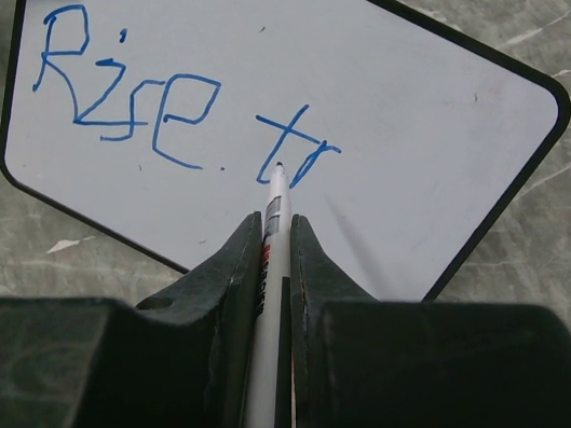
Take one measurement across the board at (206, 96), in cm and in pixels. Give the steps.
True size ≈ 29.9 cm
Opposite edges: (17, 6), (485, 229)
Size in the image = sqrt((485 - 17)^2 + (229 - 6)^2) = 518 px
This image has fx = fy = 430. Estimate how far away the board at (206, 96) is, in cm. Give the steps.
Distance = focal length * true size / size in the image = 430 * 29.9 / 518 = 24.8 cm
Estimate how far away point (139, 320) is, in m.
0.041
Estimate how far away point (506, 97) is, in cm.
21.2
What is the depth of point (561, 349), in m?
0.032
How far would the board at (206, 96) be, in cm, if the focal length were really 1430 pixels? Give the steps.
Distance = focal length * true size / size in the image = 1430 * 29.9 / 518 = 82.5 cm
